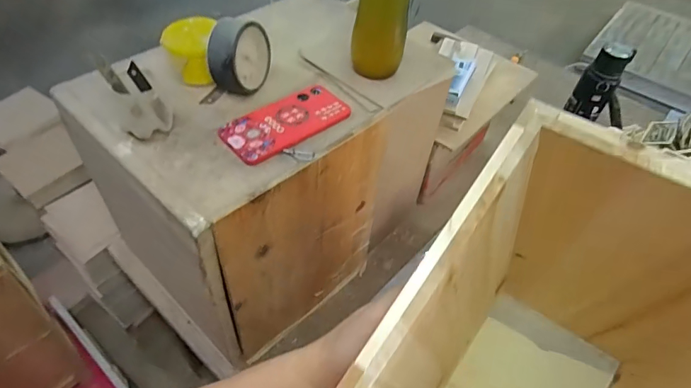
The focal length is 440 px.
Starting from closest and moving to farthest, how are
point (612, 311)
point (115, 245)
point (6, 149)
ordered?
point (612, 311)
point (115, 245)
point (6, 149)

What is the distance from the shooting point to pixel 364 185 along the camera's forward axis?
659 mm

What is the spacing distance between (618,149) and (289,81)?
44.5 centimetres

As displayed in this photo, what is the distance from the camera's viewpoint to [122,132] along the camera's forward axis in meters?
0.540

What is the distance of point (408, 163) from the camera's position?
0.747 meters

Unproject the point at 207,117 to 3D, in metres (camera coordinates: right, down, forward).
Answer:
(-0.179, -0.098, 0.566)

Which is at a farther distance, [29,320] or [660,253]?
[29,320]

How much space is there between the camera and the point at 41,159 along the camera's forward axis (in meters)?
1.166

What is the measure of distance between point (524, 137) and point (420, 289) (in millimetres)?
136

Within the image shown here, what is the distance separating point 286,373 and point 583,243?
0.958ft

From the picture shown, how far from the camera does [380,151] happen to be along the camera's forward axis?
635mm

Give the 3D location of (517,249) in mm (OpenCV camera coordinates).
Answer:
(201, 65, 512)

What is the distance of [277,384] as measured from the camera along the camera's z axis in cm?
32.9

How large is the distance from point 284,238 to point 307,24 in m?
0.385

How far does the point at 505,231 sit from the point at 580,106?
2.472 feet

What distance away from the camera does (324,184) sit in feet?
1.841

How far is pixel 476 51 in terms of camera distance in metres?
0.948

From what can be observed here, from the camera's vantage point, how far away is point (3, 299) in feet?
2.081

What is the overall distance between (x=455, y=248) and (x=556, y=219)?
165 mm

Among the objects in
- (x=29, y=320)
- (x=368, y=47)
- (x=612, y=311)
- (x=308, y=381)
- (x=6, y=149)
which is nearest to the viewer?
(x=308, y=381)

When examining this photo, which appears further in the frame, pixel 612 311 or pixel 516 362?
pixel 516 362

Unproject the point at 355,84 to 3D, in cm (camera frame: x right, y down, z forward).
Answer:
(1.5, -15.9, 63.7)

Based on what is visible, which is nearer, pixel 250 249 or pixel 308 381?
pixel 308 381
